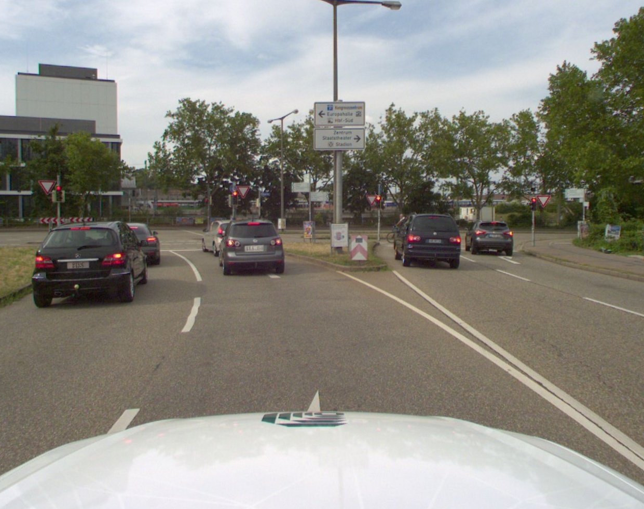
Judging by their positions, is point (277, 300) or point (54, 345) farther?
point (277, 300)

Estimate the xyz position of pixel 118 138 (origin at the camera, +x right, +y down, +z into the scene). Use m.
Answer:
(-27.51, -15.49, 65.42)

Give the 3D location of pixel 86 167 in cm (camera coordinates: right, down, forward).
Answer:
(-2314, -845, 4761)

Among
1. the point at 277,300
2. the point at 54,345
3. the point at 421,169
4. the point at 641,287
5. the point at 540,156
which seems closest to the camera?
the point at 54,345

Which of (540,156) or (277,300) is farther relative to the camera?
(540,156)

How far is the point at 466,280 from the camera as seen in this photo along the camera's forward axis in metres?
13.1

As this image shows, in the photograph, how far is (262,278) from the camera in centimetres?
1351

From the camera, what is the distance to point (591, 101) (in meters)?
43.8

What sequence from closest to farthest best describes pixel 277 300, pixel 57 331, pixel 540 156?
1. pixel 57 331
2. pixel 277 300
3. pixel 540 156

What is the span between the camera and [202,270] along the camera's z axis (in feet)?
50.9

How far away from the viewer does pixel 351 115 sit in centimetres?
1846

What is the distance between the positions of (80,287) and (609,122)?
151 ft

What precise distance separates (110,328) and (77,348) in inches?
46.2

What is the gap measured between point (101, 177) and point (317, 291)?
42900 mm

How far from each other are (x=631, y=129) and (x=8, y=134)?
2651 inches

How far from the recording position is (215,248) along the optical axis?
2081 cm

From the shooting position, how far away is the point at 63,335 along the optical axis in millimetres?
7080

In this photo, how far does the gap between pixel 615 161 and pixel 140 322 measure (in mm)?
45487

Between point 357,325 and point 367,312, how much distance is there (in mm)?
932

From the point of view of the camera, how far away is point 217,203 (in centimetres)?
5420

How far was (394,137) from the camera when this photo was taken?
62.3 m

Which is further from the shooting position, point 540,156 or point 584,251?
point 540,156

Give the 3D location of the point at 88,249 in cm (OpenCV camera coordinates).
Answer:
(-437, -9, 915)
